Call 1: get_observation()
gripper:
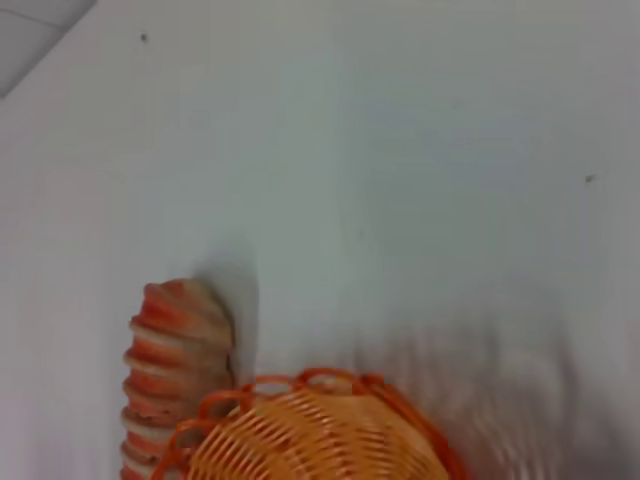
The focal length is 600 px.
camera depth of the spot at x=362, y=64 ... 26cm
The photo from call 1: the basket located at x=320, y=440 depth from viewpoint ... 23cm
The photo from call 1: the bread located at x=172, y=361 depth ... 29cm
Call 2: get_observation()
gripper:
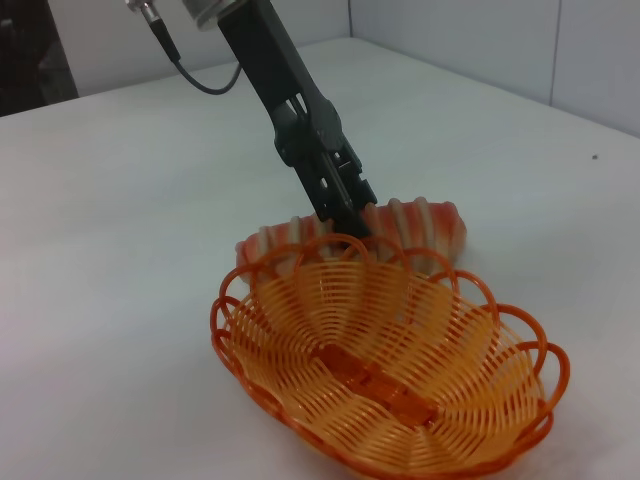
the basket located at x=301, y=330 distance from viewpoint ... 33cm
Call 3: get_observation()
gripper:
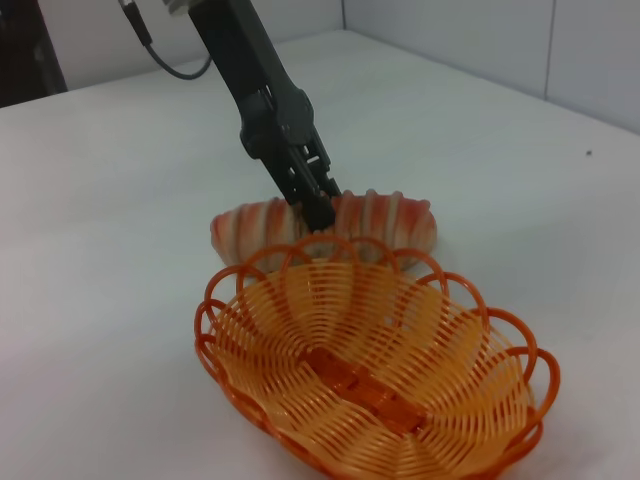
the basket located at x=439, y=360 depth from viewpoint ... 30cm
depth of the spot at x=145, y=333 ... 36cm
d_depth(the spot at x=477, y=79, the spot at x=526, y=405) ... 43cm
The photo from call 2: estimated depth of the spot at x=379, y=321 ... 33cm
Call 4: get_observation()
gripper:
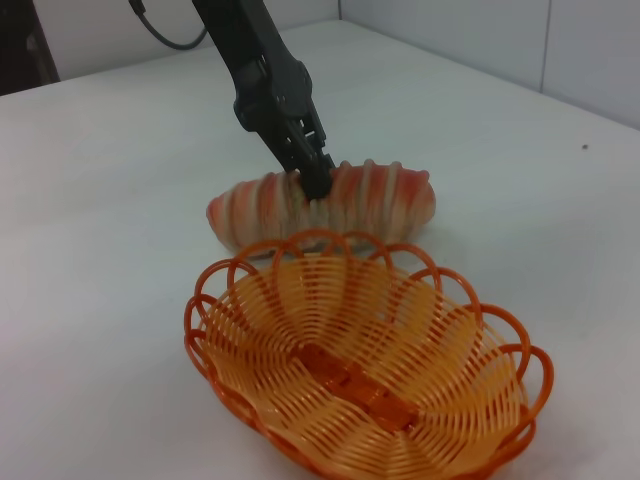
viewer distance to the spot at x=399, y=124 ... 57cm
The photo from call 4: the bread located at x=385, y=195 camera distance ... 37cm
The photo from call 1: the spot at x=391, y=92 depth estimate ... 25cm
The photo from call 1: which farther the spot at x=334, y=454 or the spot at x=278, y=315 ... the spot at x=278, y=315
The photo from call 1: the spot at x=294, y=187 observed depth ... 29cm
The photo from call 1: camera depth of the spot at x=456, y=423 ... 22cm
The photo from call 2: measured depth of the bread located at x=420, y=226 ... 37cm
